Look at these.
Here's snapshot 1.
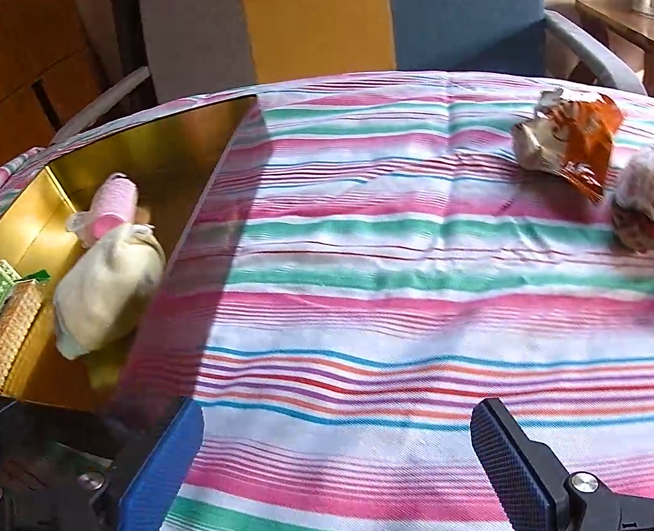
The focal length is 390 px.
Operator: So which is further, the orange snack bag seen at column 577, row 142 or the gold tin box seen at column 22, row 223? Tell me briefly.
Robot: The gold tin box sits farther back.
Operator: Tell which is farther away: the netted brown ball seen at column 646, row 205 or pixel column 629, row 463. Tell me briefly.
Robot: The netted brown ball seen at column 646, row 205 sits farther back.
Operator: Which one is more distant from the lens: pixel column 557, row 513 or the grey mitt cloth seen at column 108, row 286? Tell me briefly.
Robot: That would be the grey mitt cloth seen at column 108, row 286.
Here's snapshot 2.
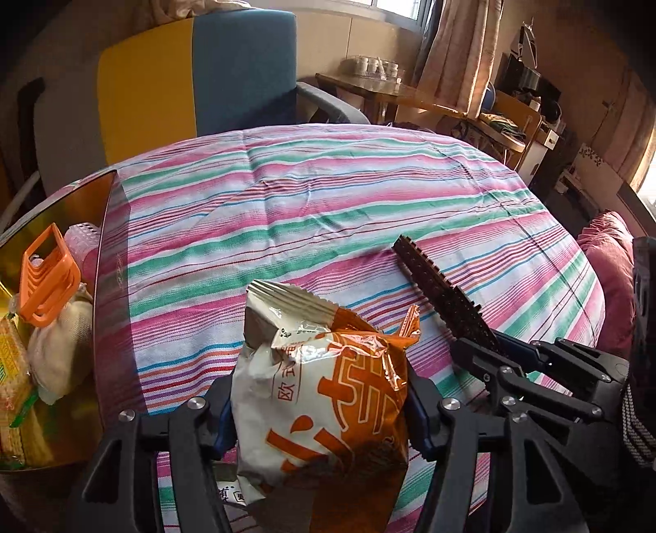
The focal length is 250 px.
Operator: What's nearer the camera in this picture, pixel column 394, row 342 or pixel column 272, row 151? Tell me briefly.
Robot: Pixel column 394, row 342 is closer.
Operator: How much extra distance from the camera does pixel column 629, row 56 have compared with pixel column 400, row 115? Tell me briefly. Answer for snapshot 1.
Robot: That's about 18.4 in.
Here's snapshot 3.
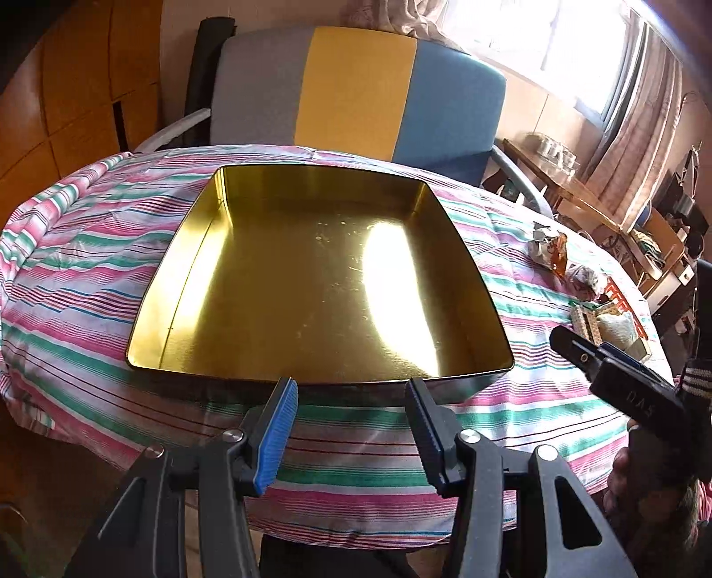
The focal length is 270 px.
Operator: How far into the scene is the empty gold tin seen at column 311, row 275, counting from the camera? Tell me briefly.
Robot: I'd say 10.3 in.
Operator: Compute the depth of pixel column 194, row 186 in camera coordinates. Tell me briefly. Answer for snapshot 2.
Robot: Looks like 9.8 in.
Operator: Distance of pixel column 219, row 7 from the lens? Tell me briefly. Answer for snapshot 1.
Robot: That's 33.7 in.
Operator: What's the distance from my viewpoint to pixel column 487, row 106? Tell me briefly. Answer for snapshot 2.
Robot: Somewhere near 44.4 in.
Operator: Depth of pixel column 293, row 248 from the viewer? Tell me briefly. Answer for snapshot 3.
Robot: Looks like 11.0 in.
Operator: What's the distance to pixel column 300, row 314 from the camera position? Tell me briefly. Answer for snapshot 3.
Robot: That's 9.2 in.
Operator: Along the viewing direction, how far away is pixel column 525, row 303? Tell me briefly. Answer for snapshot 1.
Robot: 6.9 in.
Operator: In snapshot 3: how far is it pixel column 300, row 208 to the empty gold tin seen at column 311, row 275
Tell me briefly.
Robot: Straight line: 4.6 in.
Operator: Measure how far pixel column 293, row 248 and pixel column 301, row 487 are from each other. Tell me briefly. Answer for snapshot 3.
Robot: ~8.9 in
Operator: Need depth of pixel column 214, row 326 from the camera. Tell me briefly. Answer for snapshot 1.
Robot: It's about 8.0 in away.
